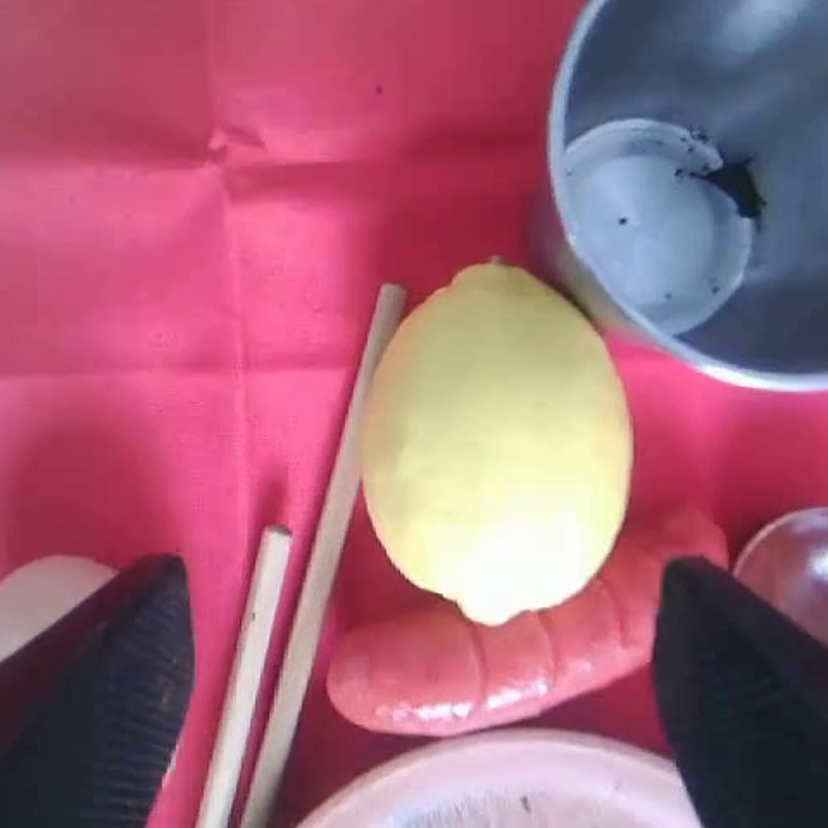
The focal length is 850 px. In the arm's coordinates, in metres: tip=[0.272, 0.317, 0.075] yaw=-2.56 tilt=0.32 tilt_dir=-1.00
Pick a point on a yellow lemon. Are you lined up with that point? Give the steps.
Yellow lemon: at (497, 440)
Where the gripper would land: (424, 549)
Gap right in the image ≈ 0.014 m
Gap up in the image ≈ 0.021 m
Image right, in the arm's axes = (cos(yaw), sin(yaw)) = (cos(-2.56), sin(-2.56)) = (-0.836, -0.549)
Image up, in the arm's axes = (-sin(yaw), cos(yaw)) = (0.549, -0.836)
Move = gap right * image right + gap up * image up = 0.014 * (-0.836, -0.549) + 0.021 * (0.549, -0.836) = (0.000, -0.025) m
New position = tip + move = (0.272, 0.317) + (0.000, -0.025) = (0.272, 0.292) m
Distance to move = sqrt(0.000^2 + (-0.025)^2) = 0.025 m
Lined up (within 0.02 m)? 0.025 >= 0.02, so no
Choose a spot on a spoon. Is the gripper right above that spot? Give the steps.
Spoon: at (820, 578)
Where the gripper would land: (424, 549)
Gap right in the image ≈ 0.098 m
Gap up in the image ≈ -0.015 m
Image right, in the arm's axes = (cos(yaw), sin(yaw)) = (cos(-2.56), sin(-2.56)) = (-0.836, -0.549)
Image up, in the arm's axes = (-sin(yaw), cos(yaw)) = (0.549, -0.836)
Move = gap right * image right + gap up * image up = 0.098 * (-0.836, -0.549) + (-0.015) * (0.549, -0.836) = (-0.090, -0.041) m
New position = tip + move = (0.272, 0.317) + (-0.090, -0.041) = (0.182, 0.276) m
Distance to move = sqrt((-0.090)^2 + (-0.041)^2) = 0.099 m
Lined up (within 0.02 m)? 0.099 >= 0.02, so no
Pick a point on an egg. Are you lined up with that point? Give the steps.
Egg: at (33, 604)
Where the gripper would land: (424, 549)
Gap right in the image ≈ -0.082 m
Gap up in the image ≈ -0.019 m
Image right, in the arm's axes = (cos(yaw), sin(yaw)) = (cos(-2.56), sin(-2.56)) = (-0.836, -0.549)
Image up, in the arm's axes = (-sin(yaw), cos(yaw)) = (0.549, -0.836)
Move = gap right * image right + gap up * image up = -0.082 * (-0.836, -0.549) + (-0.019) * (0.549, -0.836) = (0.058, 0.061) m
New position = tip + move = (0.272, 0.317) + (0.058, 0.061) = (0.330, 0.378) m
Distance to move = sqrt(0.058^2 + 0.061^2) = 0.084 m
Lined up (within 0.02 m)? 0.084 >= 0.02, so no
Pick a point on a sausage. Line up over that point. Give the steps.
Sausage: at (511, 663)
Where the gripper would land: (424, 549)
Gap right in the image ≈ 0.020 m
Gap up in the image ≈ -0.028 m
Image right, in the arm's axes = (cos(yaw), sin(yaw)) = (cos(-2.56), sin(-2.56)) = (-0.836, -0.549)
Image up, in the arm's axes = (-sin(yaw), cos(yaw)) = (0.549, -0.836)
Move = gap right * image right + gap up * image up = 0.020 * (-0.836, -0.549) + (-0.028) * (0.549, -0.836) = (-0.032, 0.012) m
New position = tip + move = (0.272, 0.317) + (-0.032, 0.012) = (0.240, 0.329) m
Distance to move = sqrt((-0.032)^2 + 0.012^2) = 0.034 m
Lined up to begin with (within 0.02 m)? 0.034 >= 0.02, so no
